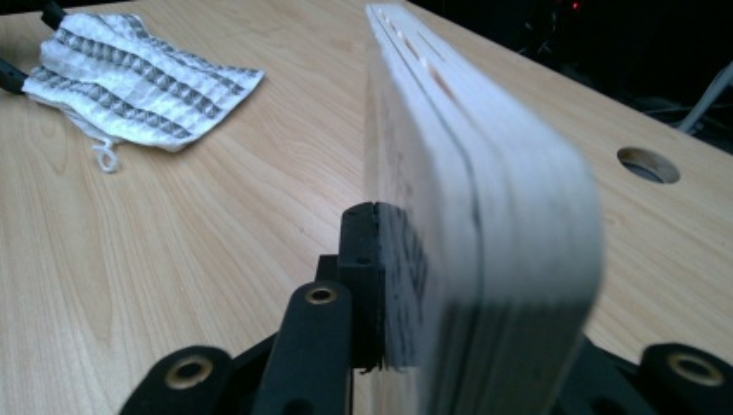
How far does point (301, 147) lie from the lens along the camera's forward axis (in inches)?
11.46

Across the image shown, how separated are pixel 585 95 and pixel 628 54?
1.171 m

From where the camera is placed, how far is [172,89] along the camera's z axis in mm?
296

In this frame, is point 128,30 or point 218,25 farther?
point 218,25

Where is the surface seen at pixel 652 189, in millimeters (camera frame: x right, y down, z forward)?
(224, -14, 292)

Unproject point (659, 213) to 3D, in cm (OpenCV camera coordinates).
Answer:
(21.5, 0.5, 27.3)

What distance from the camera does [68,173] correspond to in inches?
9.87

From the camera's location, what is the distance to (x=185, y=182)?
0.253 meters

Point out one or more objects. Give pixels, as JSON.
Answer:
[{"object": "book", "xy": [483, 199]}]

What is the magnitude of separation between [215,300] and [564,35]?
1721 millimetres

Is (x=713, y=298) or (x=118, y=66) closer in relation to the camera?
(x=713, y=298)

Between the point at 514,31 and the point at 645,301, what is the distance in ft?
4.896

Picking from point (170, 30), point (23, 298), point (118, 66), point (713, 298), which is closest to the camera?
point (23, 298)

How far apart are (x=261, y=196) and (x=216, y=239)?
0.141 feet

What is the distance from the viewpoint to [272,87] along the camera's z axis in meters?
0.352

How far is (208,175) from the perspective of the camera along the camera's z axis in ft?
0.855

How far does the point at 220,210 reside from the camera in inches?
9.39

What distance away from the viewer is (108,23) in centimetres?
33.2
